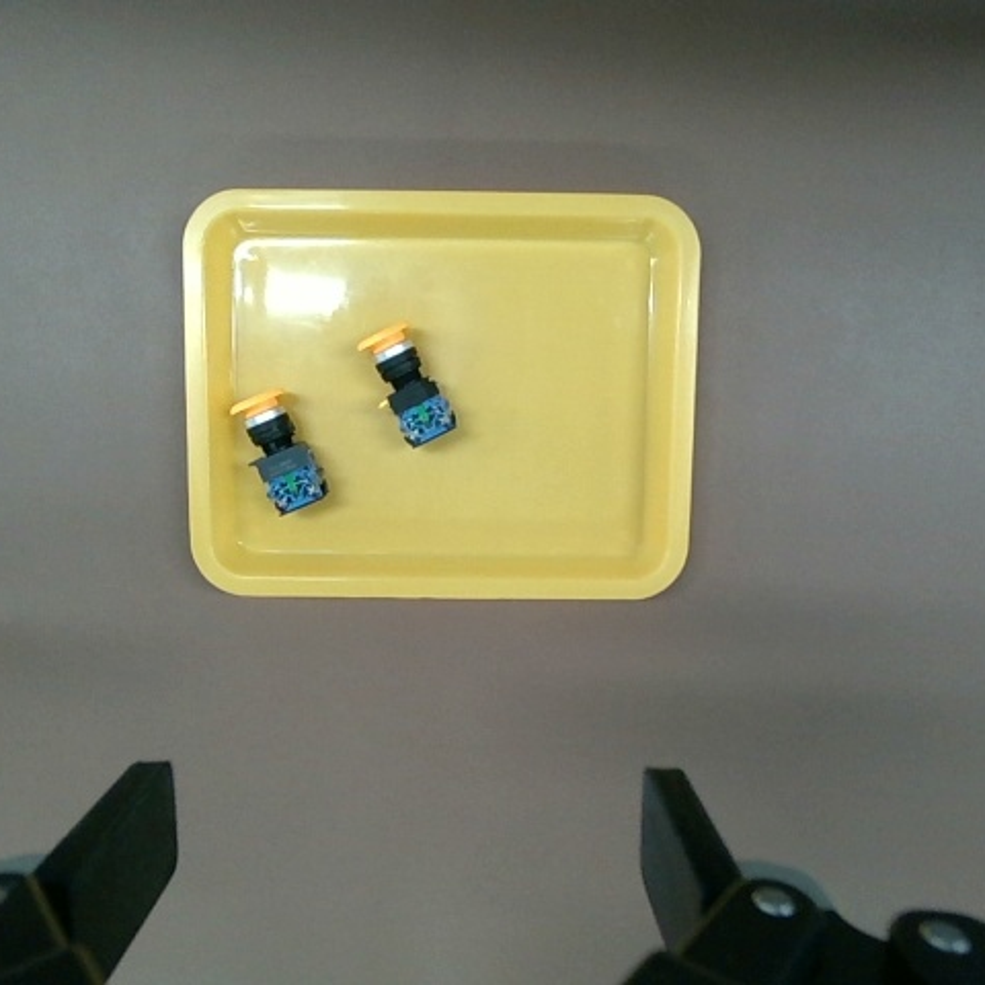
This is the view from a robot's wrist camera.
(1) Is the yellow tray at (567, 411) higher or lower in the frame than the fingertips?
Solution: higher
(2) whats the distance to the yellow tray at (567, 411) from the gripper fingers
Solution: about 410 mm
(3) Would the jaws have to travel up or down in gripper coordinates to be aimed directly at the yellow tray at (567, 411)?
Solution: up
